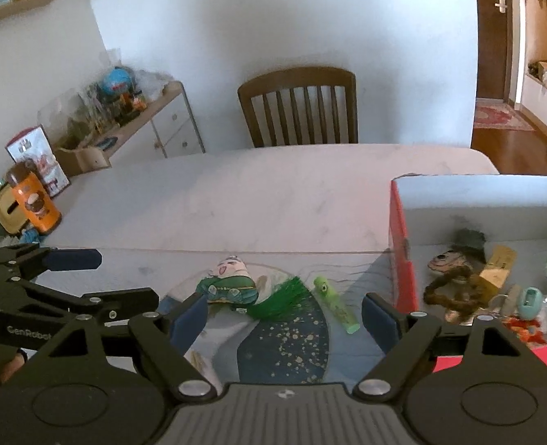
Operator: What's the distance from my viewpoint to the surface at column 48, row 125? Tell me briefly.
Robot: Somewhere near 844 mm.
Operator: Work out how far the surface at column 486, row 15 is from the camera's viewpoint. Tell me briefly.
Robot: 1773 mm from the camera.
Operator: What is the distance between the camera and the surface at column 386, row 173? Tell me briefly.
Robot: It's roughly 515 mm from the lens.
